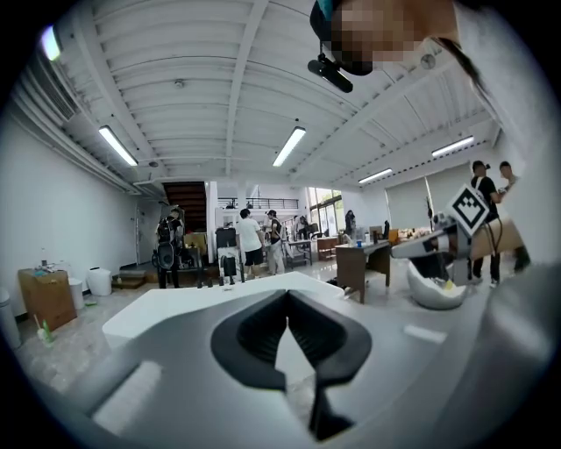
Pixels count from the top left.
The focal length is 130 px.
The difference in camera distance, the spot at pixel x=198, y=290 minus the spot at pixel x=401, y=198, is -2.86 m.
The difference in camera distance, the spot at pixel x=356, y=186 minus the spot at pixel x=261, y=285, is 3.81 m.
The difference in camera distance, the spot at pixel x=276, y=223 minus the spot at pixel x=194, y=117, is 1.47 m.
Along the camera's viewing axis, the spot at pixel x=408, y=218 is 3.69 m out.
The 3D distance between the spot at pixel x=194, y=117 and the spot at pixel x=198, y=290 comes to 2.35 m.
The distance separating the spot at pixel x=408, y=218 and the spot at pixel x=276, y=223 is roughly 4.61 m.
